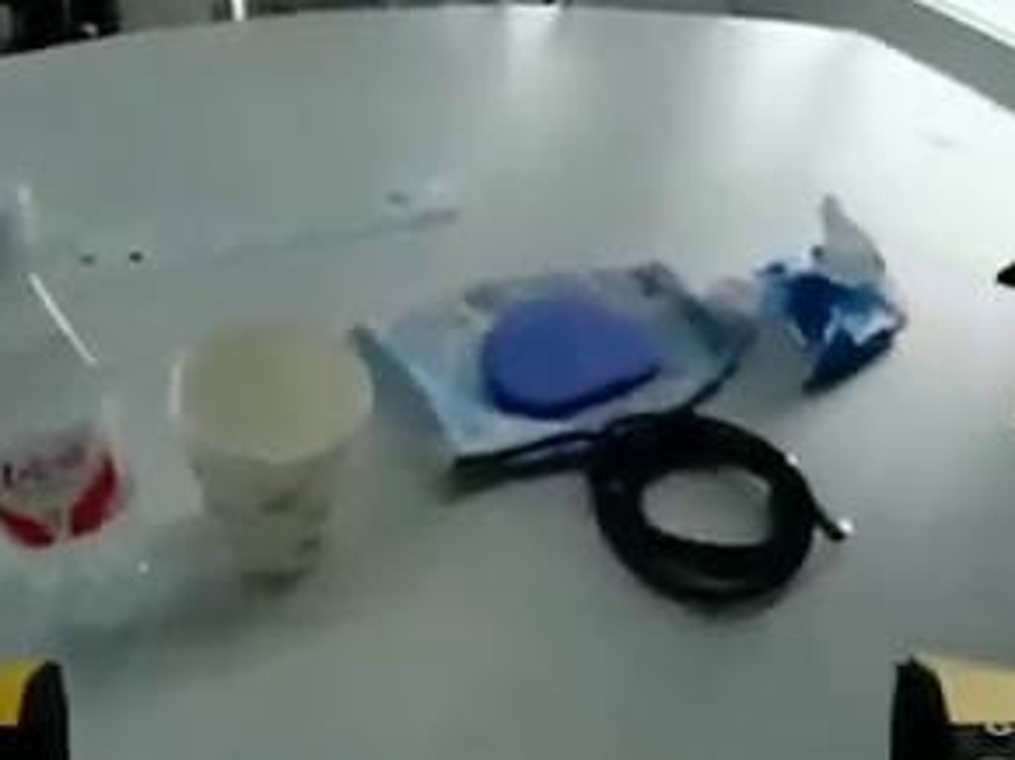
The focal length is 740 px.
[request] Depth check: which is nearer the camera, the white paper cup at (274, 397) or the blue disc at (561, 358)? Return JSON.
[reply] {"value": "white paper cup"}
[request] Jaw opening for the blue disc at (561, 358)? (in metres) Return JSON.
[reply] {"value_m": 0.10}
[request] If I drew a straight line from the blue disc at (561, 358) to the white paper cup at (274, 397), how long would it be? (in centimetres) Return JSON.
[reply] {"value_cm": 17}
